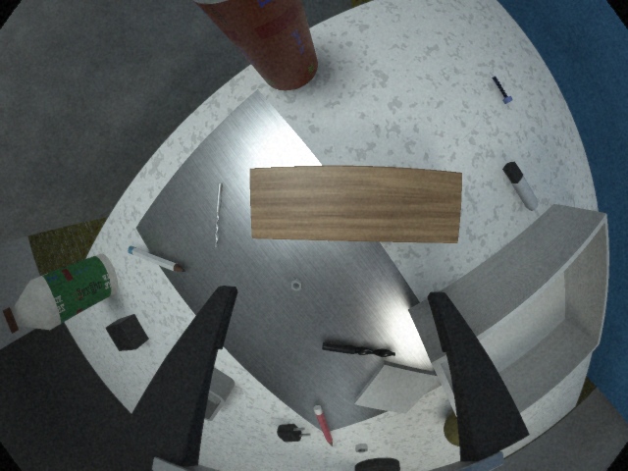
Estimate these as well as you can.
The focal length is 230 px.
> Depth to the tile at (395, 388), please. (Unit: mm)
Estimated at 226 millimeters.
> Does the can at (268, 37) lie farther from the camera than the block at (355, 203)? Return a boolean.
false
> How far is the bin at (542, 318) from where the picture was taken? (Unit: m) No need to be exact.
It's about 0.19 meters away.
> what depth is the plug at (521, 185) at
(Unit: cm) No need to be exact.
It's roughly 16 centimeters from the lens.
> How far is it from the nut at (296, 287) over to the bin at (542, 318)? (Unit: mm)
Estimated: 325 millimeters.
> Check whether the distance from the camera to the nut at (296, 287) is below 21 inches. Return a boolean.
true
